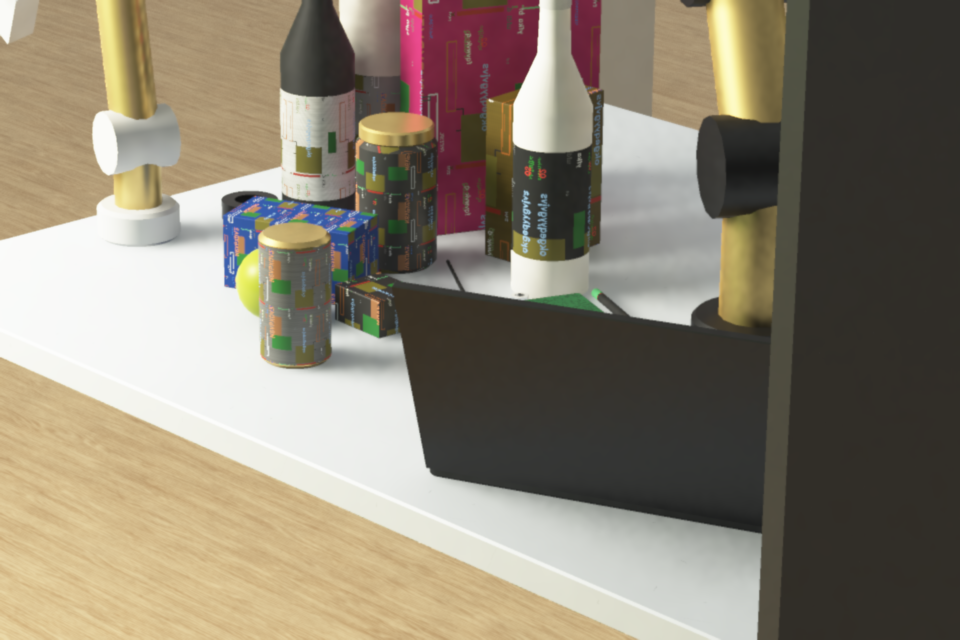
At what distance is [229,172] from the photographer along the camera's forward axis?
6.280 metres

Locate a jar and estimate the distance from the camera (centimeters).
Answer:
(399,188), 304.3 centimeters

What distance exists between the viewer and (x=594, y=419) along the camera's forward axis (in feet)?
8.150

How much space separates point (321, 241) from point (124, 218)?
40.1 cm

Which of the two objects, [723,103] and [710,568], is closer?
[710,568]

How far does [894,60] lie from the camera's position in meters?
2.173

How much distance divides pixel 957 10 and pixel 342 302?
2.922 ft

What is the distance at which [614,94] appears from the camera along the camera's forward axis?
552.9 centimetres

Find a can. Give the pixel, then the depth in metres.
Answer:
(295, 295), 2.802 metres

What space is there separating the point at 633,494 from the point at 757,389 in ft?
0.591

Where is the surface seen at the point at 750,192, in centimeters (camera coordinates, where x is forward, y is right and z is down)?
(278.7, 24.3, -11.5)

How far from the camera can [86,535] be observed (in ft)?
15.080

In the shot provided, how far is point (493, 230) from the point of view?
3.120 metres

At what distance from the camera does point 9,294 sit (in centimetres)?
301.1

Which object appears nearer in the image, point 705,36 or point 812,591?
point 812,591

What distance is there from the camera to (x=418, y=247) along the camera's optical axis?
3.071 m

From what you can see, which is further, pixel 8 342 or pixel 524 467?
pixel 8 342

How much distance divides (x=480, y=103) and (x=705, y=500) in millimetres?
781

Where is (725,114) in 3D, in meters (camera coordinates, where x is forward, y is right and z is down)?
(2.815, 0.223, -0.187)
